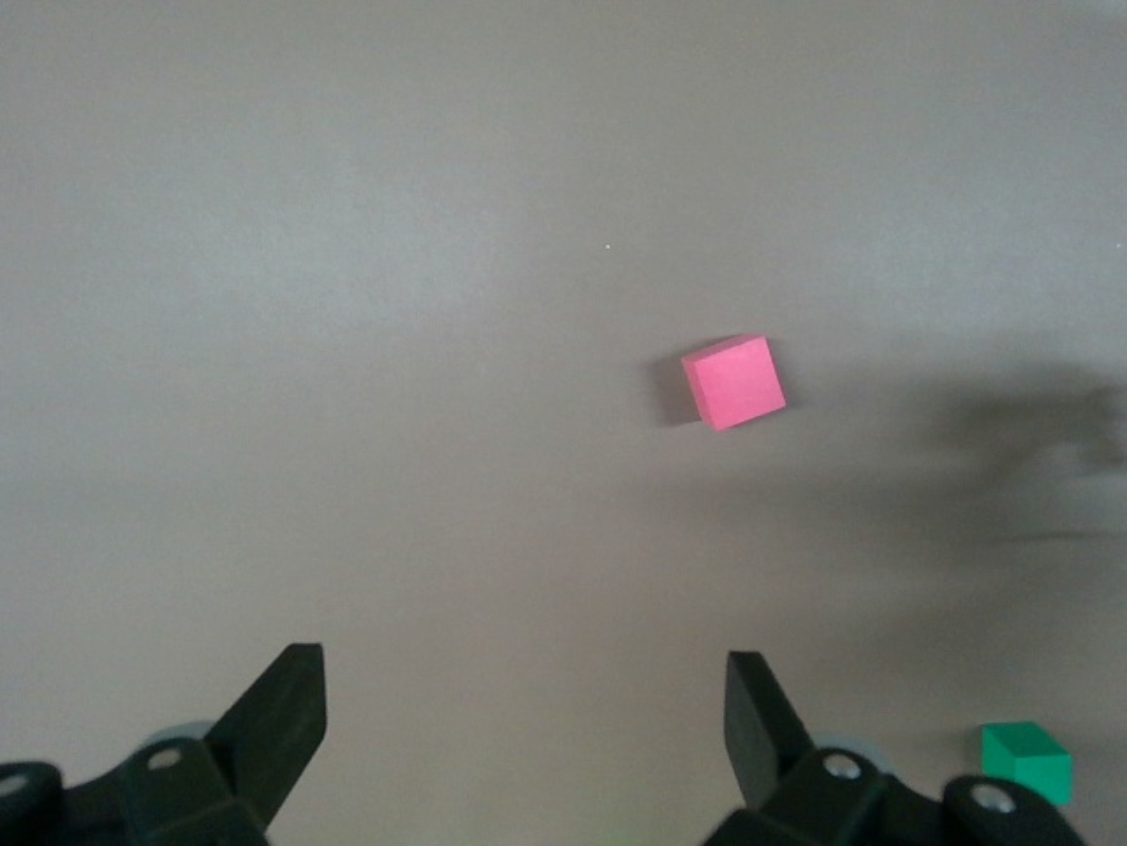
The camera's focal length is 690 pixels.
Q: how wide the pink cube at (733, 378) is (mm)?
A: Around 64 mm across.
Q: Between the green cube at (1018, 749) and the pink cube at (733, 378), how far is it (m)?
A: Straight line: 0.444 m.
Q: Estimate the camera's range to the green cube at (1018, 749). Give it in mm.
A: The camera is 619 mm from the green cube at (1018, 749).
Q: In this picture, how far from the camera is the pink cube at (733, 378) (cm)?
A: That's 53.8 cm.
